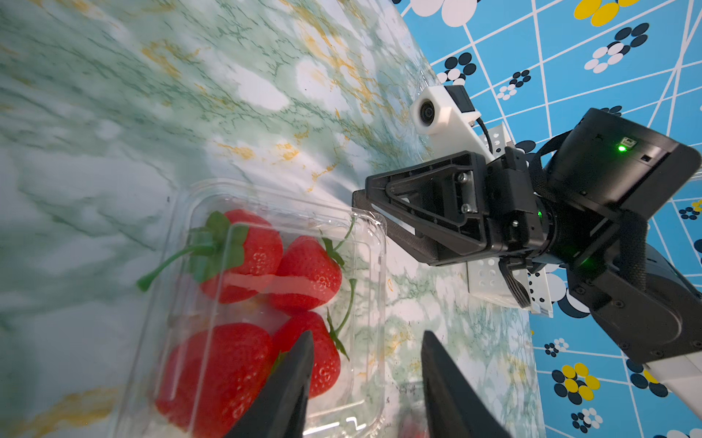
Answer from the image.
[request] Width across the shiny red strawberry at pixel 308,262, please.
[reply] Side to side, the width of the shiny red strawberry at pixel 308,262 is about 3.9 cm.
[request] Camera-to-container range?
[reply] Seen from the camera, the container lies at a depth of 11.6 cm.
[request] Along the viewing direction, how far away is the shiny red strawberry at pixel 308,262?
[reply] The camera is separated from the shiny red strawberry at pixel 308,262 by 13.7 cm.
